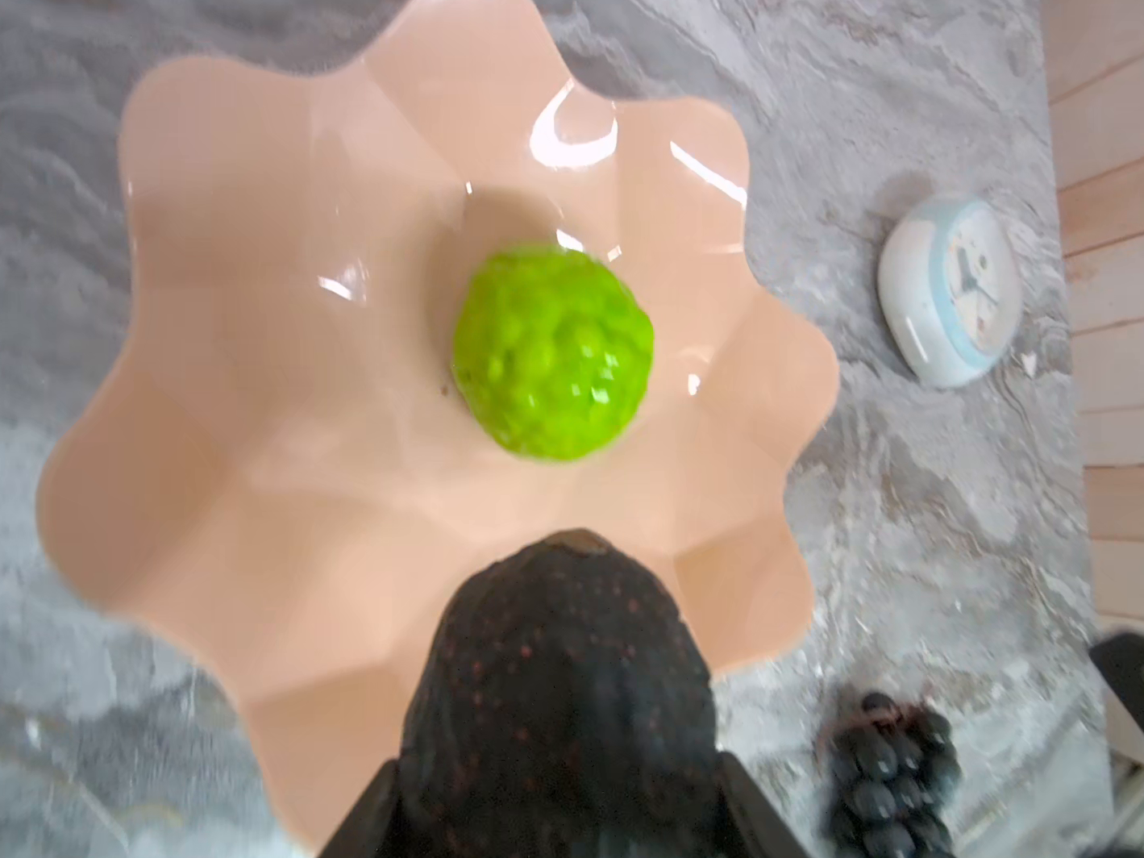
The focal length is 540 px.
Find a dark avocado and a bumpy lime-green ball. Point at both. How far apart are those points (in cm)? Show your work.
Dark avocado: pixel (552, 690), depth: about 7.5 cm
Bumpy lime-green ball: pixel (552, 356), depth: about 15.9 cm
Difference across the image: about 6.0 cm
Depth difference = 15.9 - 7.5 = 8.4 cm
Total distance = sqrt(difference across the image^2 + depth difference^2) = sqrt(6.0^2 + 8.4^2) = 10.3 cm
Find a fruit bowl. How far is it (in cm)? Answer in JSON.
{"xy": [268, 397], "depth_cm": 16.9}
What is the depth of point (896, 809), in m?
0.28
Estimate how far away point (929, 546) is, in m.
0.36
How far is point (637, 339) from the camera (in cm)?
16.9
